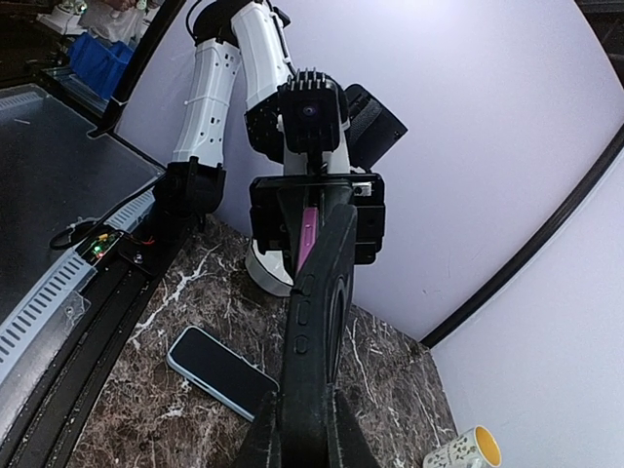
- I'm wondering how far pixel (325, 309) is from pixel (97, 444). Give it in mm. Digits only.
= 291
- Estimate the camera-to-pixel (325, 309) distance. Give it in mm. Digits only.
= 106
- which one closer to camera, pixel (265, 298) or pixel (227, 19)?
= pixel (227, 19)
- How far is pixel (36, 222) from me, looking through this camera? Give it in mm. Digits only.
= 349
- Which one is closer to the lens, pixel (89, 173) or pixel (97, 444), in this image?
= pixel (97, 444)
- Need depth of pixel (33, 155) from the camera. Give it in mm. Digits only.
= 419
